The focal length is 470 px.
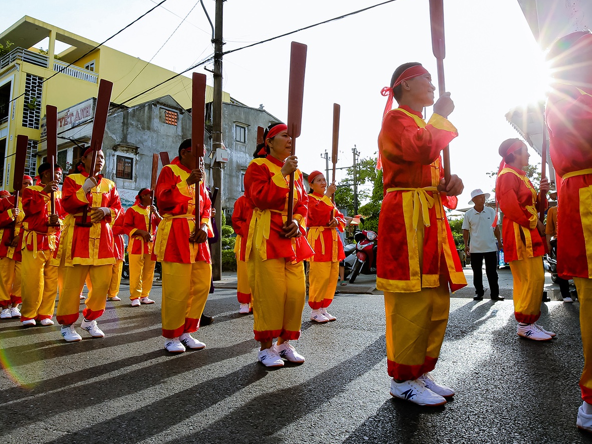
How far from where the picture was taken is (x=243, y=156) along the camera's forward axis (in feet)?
91.8

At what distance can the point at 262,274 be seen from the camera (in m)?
3.65

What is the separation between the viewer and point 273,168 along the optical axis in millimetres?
3851

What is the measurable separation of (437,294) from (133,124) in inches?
880

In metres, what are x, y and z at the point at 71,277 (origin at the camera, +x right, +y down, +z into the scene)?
(-2.21, 0.54, 4.80)

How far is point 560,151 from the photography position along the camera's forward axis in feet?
7.68

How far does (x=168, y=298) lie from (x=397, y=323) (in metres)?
2.22

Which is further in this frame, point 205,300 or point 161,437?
point 205,300

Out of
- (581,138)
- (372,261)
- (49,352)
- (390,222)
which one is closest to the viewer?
(581,138)

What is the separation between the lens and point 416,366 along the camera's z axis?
2608 mm

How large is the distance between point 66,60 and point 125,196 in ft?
34.8

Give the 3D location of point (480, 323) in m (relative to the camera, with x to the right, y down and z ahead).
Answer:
(1.98, 1.08, 5.09)

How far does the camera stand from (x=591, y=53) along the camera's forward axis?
2290mm

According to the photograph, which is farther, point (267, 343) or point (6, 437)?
point (267, 343)

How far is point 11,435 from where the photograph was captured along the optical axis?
236 cm

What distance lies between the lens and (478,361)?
349 cm

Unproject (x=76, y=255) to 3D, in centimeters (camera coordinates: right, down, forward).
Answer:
(-214, 32, 476)

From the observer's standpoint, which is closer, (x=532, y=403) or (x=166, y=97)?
(x=532, y=403)

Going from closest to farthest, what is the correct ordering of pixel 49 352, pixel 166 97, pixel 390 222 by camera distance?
pixel 390 222 < pixel 49 352 < pixel 166 97

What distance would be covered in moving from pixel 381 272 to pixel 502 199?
2.47 meters

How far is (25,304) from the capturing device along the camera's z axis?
5792mm

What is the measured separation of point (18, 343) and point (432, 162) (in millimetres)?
4229

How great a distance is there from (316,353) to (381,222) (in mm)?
1638
